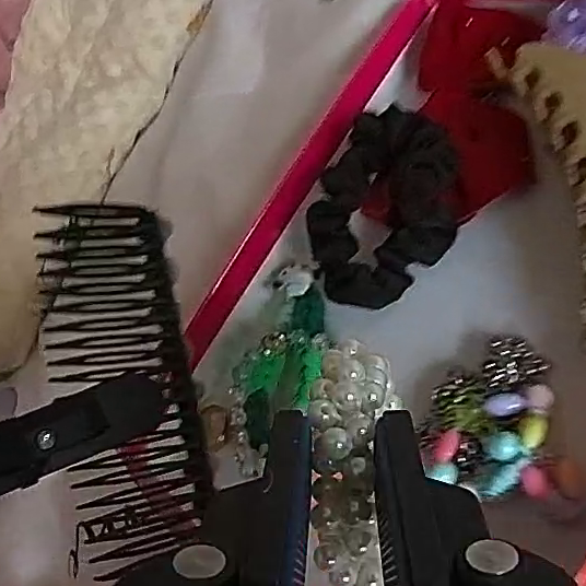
If you numbered the black scrunchie and the black comb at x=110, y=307 from left to right, which would get number 1: the black scrunchie or the black comb?
the black comb
Suppose the black comb gets nudged to the left in the picture; would it end up more centred?
no
With y measured upward from the image's bottom edge, is the y of the black scrunchie greater than the y of the black comb?
yes
Starting from the middle of the photo, should the arm slide right or left to avoid the black scrunchie?
left
